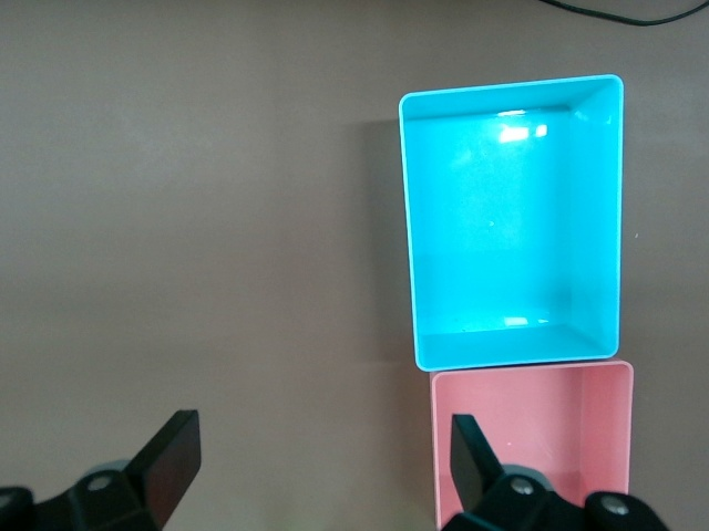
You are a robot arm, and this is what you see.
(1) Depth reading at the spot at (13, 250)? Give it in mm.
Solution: 606 mm.
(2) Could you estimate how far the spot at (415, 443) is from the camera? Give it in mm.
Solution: 639 mm.
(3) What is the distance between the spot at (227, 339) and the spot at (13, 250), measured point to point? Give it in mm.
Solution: 329 mm.
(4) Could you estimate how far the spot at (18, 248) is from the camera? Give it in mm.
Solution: 606 mm.
